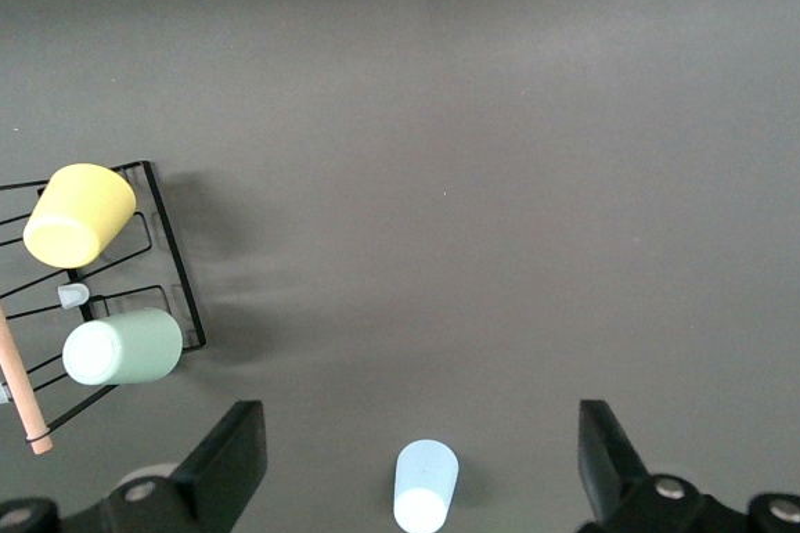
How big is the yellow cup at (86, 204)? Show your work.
Real span ~ 10.0 cm
Edges: (54, 266), (106, 168)
Span in the image = sqrt((106 - 54)**2 + (266 - 168)**2) = 111 px
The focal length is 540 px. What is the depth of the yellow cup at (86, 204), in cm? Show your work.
Depth = focal length * real span / span in the image = 540 * 10.0 / 111 = 48.6 cm
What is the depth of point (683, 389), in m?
0.623
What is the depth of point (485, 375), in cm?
63.0
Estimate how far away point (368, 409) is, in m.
0.644
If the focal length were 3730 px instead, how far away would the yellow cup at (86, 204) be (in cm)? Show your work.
Depth = focal length * real span / span in the image = 3730 * 10.0 / 111 = 336.0 cm
